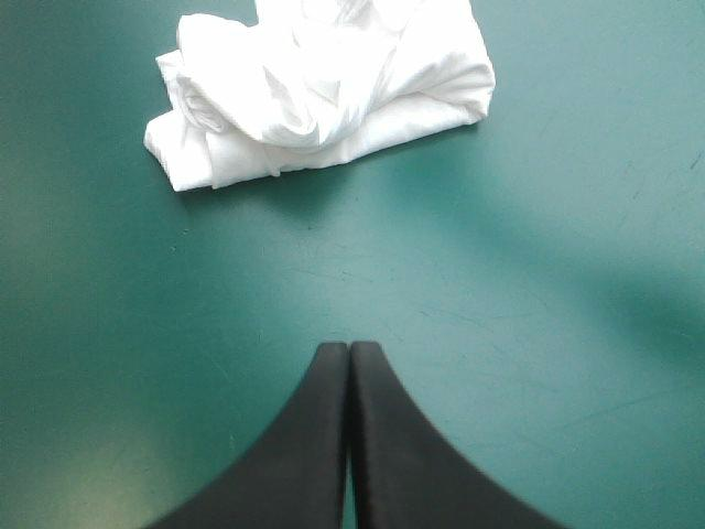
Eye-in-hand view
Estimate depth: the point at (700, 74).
43.8cm
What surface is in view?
A scratched, dark green flat surface
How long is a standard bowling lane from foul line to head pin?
It is 60 feet, or about 18.3 metres, long.
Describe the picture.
A crumpled white piece of fabric lies on a scuffed dark green surface, with dark gripper fingers at the bottom edge.
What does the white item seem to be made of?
Soft fabric
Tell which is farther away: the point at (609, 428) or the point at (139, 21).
The point at (139, 21)
